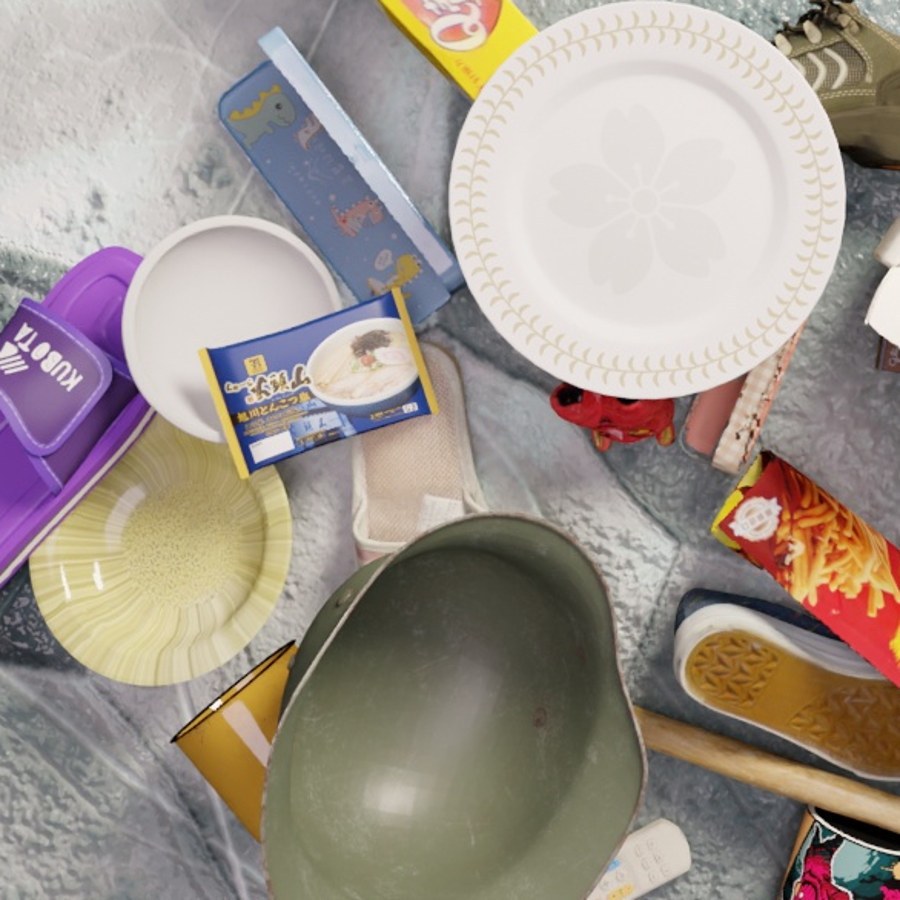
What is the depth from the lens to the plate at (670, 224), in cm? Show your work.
Edge pixels: (635, 0), (635, 399)
Physical size parallel to the image plane ~ 24.7 cm
Size in pixels = 399 - 0 = 399 px
Focal length ~ 1410 px
Distance = focal length * physical size / size in pixels = 1410 * 24.7 / 399 = 87.3 cm
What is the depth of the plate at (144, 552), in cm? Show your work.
Edge pixels: (274, 467), (90, 670)
Physical size parallel to the image plane ~ 18.5 cm
Size in pixels = sqrt((274 - 90)**2 + (670 - 467)**2) = 274 px
Distance = focal length * physical size / size in pixels = 1410 * 18.5 / 274 = 95.2 cm
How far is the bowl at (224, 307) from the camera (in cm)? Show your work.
Edge pixels: (289, 230), (142, 396)
Physical size parallel to the image plane ~ 14.7 cm
Size in pixels = sqrt((289 - 142)**2 + (396 - 230)**2) = 222 px
Distance = focal length * physical size / size in pixels = 1410 * 14.7 / 222 = 93.4 cm
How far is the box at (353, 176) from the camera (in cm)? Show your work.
Edge pixels: (249, 73), (431, 314)
Physical size parallel to the image plane ~ 20.1 cm
Size in pixels = sqrt((431 - 249)**2 + (314 - 73)**2) = 302 px
Distance = focal length * physical size / size in pixels = 1410 * 20.1 / 302 = 93.8 cm
